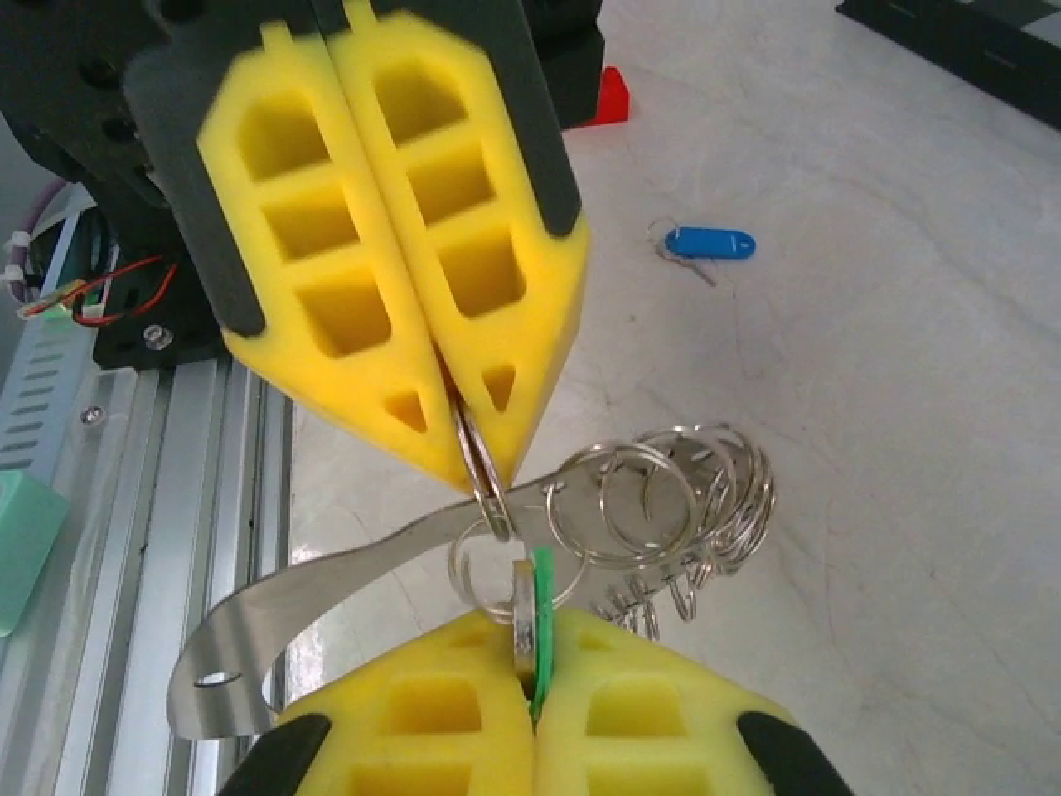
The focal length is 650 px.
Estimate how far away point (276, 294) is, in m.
0.085
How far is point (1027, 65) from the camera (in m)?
0.402
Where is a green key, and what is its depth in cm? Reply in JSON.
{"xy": [544, 627], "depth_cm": 7.5}
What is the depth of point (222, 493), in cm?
29.3
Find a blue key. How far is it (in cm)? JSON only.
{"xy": [710, 242], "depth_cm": 35.7}
